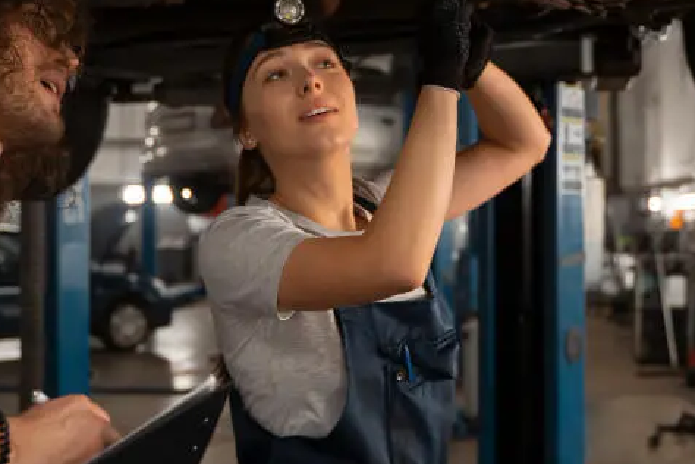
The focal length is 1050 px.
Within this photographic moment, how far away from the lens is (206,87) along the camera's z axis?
11.9ft

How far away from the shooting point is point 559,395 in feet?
8.62

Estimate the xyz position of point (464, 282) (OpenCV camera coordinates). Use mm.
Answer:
(712, 306, 6395)

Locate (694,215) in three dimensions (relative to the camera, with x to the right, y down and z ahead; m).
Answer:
(3.24, -0.16, 9.69)

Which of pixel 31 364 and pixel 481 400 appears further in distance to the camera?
pixel 31 364

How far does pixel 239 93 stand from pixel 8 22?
621 millimetres

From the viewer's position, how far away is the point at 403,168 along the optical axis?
1.23 m

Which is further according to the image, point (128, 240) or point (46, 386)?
point (128, 240)

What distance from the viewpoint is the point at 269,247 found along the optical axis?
1323mm

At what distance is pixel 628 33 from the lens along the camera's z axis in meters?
2.52

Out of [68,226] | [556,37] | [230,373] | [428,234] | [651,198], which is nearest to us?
[428,234]

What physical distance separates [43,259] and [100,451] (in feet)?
12.6

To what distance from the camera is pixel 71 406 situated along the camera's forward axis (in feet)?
3.15

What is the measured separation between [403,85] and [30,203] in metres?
1.62

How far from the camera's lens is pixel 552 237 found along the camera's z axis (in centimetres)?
265

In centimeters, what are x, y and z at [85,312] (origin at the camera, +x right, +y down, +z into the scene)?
(-116, 35, 477)

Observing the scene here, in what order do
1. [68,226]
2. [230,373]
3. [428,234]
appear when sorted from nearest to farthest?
[428,234], [230,373], [68,226]

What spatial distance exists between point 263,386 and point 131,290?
811cm

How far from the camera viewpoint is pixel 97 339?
32.4 feet

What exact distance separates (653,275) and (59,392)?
553 cm

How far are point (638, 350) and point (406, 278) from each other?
7500 millimetres

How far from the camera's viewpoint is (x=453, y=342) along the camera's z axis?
1478mm

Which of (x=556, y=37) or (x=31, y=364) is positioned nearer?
(x=556, y=37)
